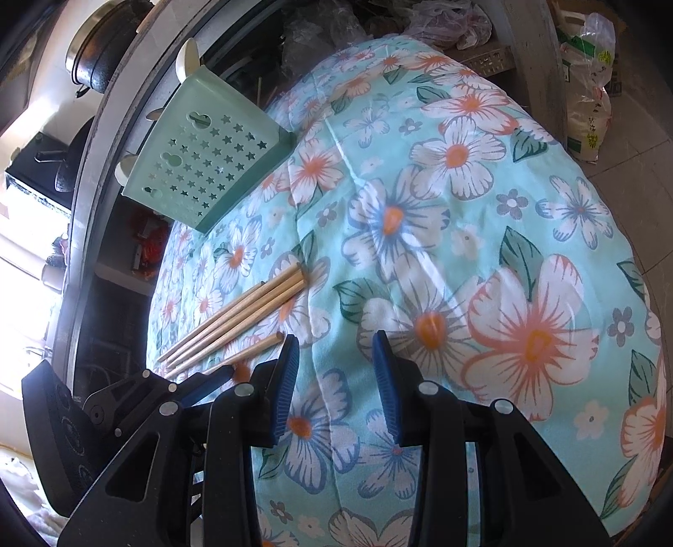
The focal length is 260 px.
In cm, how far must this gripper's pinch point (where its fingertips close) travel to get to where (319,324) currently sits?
2.1

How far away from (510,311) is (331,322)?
9.3 cm

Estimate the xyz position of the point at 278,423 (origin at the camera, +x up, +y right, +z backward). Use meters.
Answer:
(-0.047, -0.018, -0.072)

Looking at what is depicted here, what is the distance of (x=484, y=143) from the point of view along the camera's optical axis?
4.91 inches

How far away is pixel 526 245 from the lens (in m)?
0.10

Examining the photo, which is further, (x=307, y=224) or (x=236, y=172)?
(x=236, y=172)

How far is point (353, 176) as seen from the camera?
0.574ft

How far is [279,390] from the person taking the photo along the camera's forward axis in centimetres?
8.3

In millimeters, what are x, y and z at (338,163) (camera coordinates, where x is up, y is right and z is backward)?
(89, 4, -189)

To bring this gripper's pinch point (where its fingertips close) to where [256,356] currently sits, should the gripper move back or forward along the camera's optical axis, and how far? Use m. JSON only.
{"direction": "forward", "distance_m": 0.040}

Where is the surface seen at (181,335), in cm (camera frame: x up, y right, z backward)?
(-7.0, -18.6, -27.2)

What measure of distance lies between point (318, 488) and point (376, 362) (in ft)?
0.26

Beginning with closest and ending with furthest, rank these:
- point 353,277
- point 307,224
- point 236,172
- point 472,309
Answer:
point 472,309, point 353,277, point 307,224, point 236,172

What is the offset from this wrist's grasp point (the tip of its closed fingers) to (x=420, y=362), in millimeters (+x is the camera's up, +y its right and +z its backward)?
(-2, 39, 19)

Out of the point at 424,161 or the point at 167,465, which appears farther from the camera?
the point at 424,161

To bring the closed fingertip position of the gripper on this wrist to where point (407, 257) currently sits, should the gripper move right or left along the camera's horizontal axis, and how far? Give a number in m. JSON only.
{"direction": "right", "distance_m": 0.037}

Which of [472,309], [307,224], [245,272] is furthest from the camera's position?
[245,272]

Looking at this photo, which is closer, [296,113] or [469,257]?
[469,257]

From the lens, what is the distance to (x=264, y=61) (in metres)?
0.57

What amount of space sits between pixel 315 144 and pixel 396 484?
25.4 centimetres

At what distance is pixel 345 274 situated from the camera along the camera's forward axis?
14.7 cm

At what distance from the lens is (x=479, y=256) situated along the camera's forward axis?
11.1 cm

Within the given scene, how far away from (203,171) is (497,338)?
30.4 centimetres

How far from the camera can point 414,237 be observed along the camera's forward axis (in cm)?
13.1

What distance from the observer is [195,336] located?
0.23 metres

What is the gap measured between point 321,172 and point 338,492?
0.22 metres

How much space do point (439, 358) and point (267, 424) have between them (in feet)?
0.26
